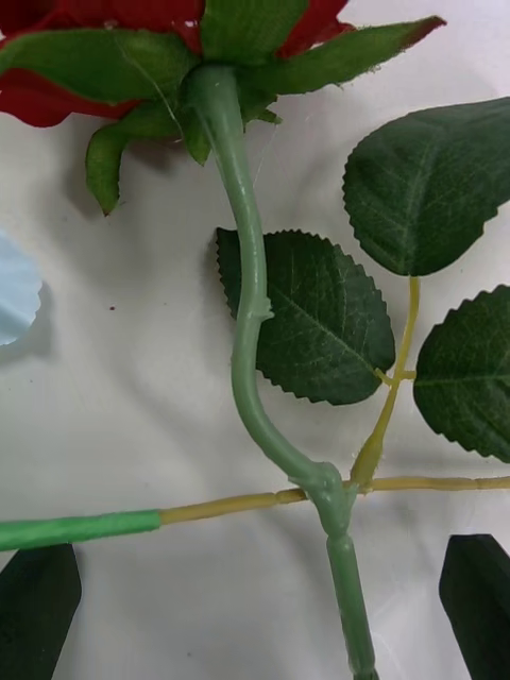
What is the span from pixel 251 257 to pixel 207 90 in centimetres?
3.3

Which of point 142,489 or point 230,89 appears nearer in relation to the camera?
point 230,89

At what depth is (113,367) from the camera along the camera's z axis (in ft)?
0.357

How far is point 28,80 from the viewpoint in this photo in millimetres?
77

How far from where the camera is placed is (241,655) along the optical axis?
0.346 feet

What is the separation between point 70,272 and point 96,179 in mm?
25

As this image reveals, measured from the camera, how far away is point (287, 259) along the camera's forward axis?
9.3cm

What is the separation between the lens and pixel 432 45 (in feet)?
0.386

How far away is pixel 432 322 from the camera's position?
0.113 m

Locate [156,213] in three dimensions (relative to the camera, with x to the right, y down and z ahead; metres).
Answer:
(-0.025, -0.034, 0.112)

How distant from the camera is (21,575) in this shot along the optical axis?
8.0 centimetres

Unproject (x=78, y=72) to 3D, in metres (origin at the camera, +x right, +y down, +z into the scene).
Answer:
(-0.031, -0.049, 0.076)

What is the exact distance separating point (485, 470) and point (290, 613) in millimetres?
63

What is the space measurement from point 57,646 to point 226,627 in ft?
0.133

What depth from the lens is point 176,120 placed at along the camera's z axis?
0.089 meters

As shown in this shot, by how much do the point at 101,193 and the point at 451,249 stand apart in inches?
3.17

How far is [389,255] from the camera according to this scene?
90 millimetres

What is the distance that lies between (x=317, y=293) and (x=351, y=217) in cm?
2.1

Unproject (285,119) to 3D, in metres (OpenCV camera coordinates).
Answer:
(0.010, -0.061, 0.115)

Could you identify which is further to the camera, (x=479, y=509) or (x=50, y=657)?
(x=479, y=509)
